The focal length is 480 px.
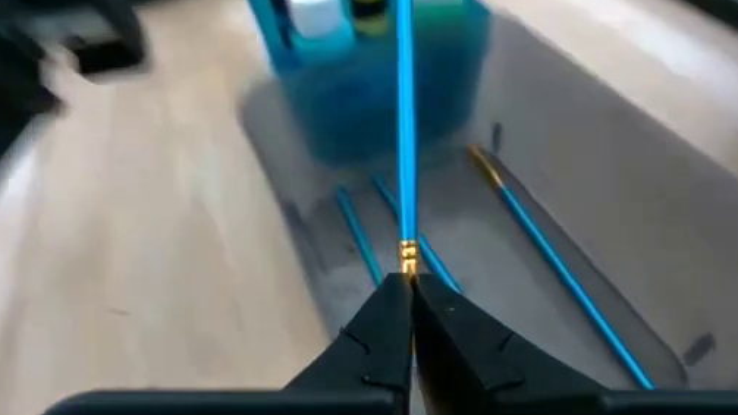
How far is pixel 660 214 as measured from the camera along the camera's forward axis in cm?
24.5

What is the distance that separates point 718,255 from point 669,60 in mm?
168

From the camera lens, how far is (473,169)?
0.284 metres

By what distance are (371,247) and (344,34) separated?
0.379ft

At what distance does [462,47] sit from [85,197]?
0.858 ft

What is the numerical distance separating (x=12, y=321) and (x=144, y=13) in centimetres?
36.7

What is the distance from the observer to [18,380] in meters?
0.230

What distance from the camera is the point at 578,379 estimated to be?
0.199 ft

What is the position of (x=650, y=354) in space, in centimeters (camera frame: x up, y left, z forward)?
(-6.1, -11.8, 19.9)

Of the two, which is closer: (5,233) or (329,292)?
(329,292)

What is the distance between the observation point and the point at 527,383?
2.33 inches

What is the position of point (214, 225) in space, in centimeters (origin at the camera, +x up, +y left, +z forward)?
(-1.1, 9.3, 28.3)

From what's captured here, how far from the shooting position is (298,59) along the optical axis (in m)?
0.254

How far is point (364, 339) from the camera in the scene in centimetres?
7.3

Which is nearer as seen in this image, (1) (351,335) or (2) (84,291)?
(1) (351,335)

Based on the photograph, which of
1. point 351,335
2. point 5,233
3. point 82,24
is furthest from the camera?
point 5,233

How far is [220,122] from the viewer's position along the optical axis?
35.1cm
